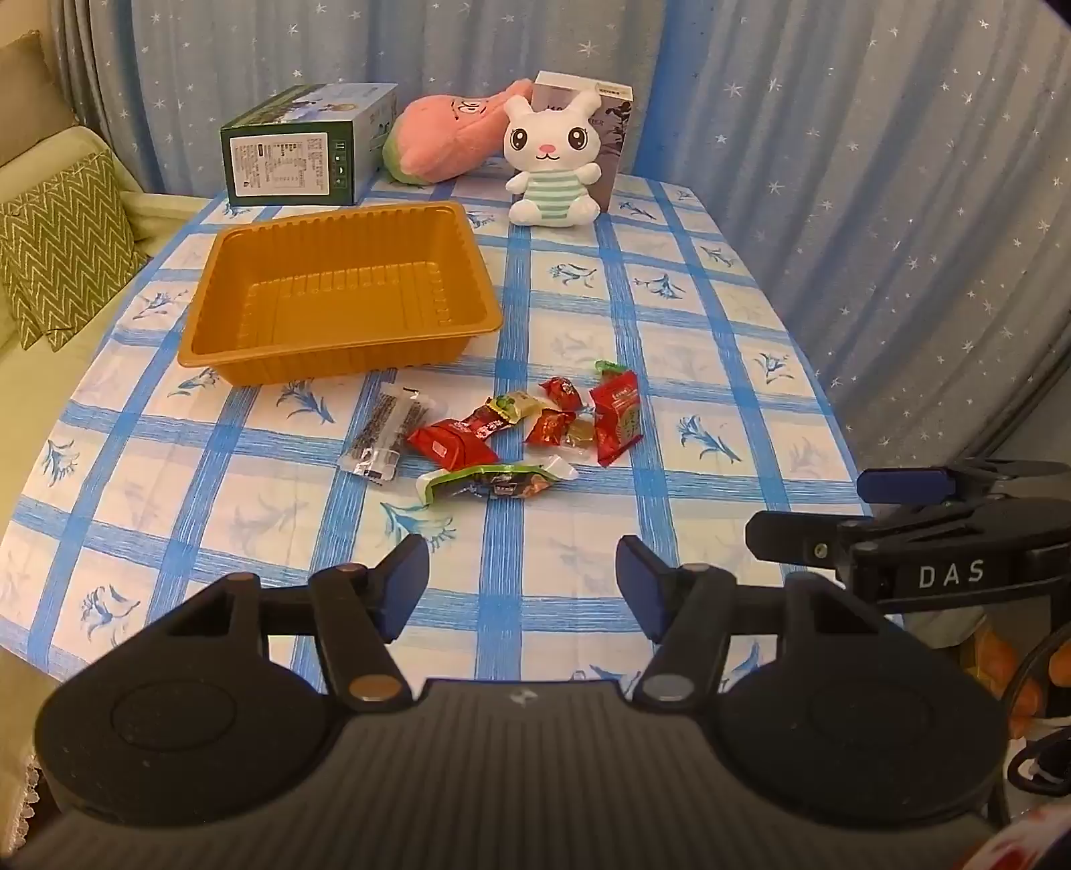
> Image-space vertical direction of the orange tray near x=325, y=294 relative to the green box near x=310, y=146: up or down?
1: down 2: up
1
> The pink plush won't move. To reach it, does the tall red packet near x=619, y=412 go up or down in the image?
1: up 2: down
1
> Which horizontal direction does the tall red packet take toward the pink plush in this image, right or left?
1: right 2: left
2
> Is the orange tray near x=325, y=294 found to the left or right of the tall red packet in this wrist-cam image?
1: right 2: left
2
> For the tall red packet, the stationary target, which direction must the green box near x=310, y=146 be moved horizontally in the image?
1: right 2: left
1
> Could you work out how the white rabbit toy near x=552, y=146 must move to reach the tall red packet near x=619, y=412, in terms of the camera's left/right, up/down and forward/back?
1: 3.7 cm to the right / 33.1 cm down / 17.0 cm back 2: 3.7 cm to the right / 33.1 cm up / 17.0 cm back 3: 3.7 cm to the left / 33.1 cm down / 17.0 cm back 4: 3.7 cm to the left / 33.1 cm up / 17.0 cm back
1
> Considering only width, is the tall red packet narrow enough to pass between fingers opened to 2 cm?
1: No 2: Yes
1
